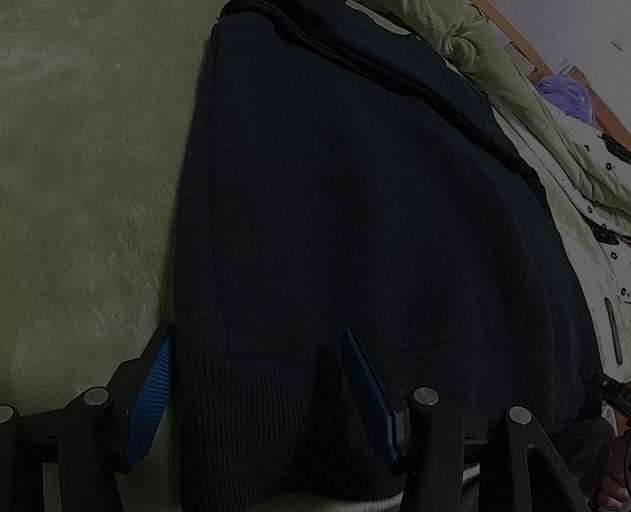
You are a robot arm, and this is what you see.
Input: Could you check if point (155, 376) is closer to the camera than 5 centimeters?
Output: no
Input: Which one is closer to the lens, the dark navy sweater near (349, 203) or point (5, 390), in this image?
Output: point (5, 390)
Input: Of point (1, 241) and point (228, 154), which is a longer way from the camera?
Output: point (228, 154)
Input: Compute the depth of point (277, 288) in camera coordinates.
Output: 12.8 centimeters
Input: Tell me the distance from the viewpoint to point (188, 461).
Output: 8.1 centimeters
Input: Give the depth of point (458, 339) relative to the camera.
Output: 15.4 centimeters
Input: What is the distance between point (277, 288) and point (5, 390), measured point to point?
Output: 10.4 centimeters
